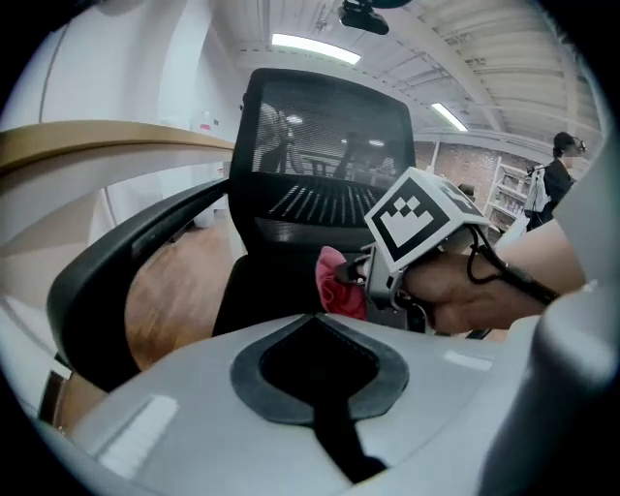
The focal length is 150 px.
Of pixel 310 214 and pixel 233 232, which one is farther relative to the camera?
pixel 233 232

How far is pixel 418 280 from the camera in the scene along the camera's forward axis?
3.93 inches

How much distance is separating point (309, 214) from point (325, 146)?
170 mm

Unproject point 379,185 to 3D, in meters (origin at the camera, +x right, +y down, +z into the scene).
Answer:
(0.180, -0.155, 0.351)

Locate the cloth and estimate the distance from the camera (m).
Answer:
(336,283), 0.219 m

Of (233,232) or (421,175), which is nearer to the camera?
(421,175)

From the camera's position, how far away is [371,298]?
12.7 cm

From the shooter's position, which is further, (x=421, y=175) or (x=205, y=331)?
(x=205, y=331)

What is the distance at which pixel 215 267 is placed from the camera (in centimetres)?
92.1

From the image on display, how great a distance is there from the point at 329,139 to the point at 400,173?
0.213 m

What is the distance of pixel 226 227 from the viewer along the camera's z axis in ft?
4.643

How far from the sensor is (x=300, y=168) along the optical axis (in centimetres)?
31.1

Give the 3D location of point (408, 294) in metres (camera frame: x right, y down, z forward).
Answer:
(0.088, 0.046, 0.114)

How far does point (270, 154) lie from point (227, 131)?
332.8cm

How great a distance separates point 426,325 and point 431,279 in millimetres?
53

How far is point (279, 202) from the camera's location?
31.9 centimetres

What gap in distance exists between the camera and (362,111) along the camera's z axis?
309mm

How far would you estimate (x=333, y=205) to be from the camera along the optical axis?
360 millimetres
